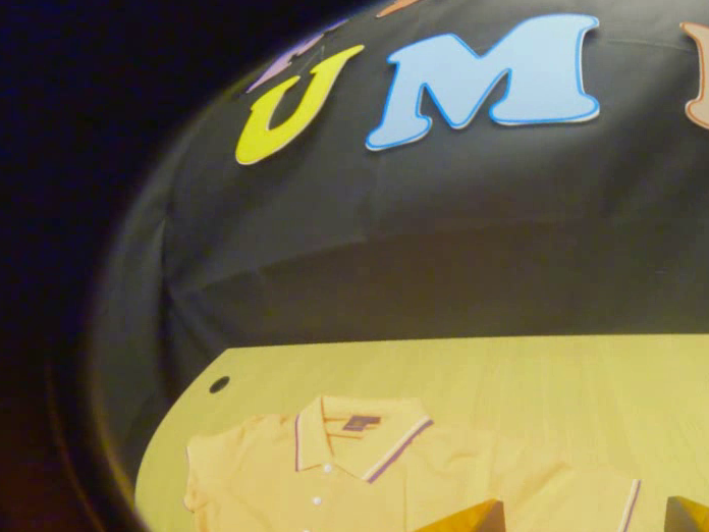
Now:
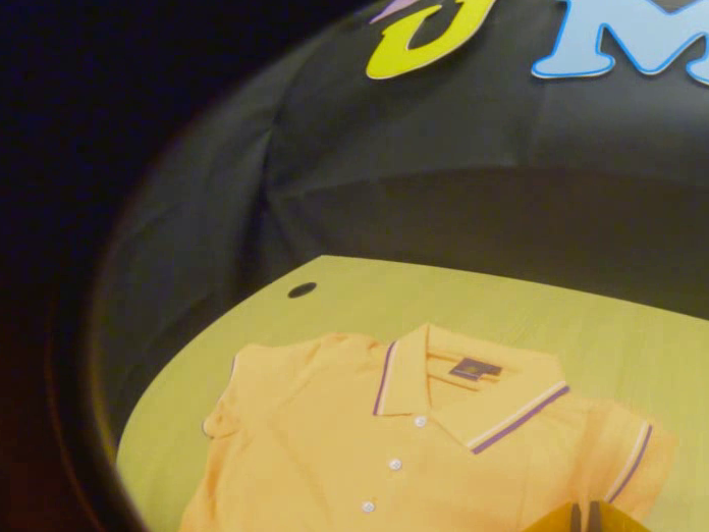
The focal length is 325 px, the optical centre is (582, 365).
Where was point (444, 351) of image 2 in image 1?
[336, 413]
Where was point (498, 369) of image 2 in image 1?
[378, 418]
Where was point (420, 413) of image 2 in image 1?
[326, 462]
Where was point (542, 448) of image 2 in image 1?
[417, 470]
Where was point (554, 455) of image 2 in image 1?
[426, 472]
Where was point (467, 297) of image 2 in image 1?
[349, 364]
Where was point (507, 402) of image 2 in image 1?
[386, 441]
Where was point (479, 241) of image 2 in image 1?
[350, 312]
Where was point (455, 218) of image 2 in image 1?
[327, 296]
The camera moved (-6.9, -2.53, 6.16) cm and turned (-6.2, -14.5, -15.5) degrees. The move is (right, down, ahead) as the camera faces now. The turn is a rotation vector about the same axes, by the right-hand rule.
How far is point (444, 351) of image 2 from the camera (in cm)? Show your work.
In image 1: (336, 413)
Lens distortion: too large to triangulate
Depth: about 28.9 cm
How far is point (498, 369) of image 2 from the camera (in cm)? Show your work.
In image 1: (378, 418)
Lens distortion: too large to triangulate
Depth: about 28.0 cm
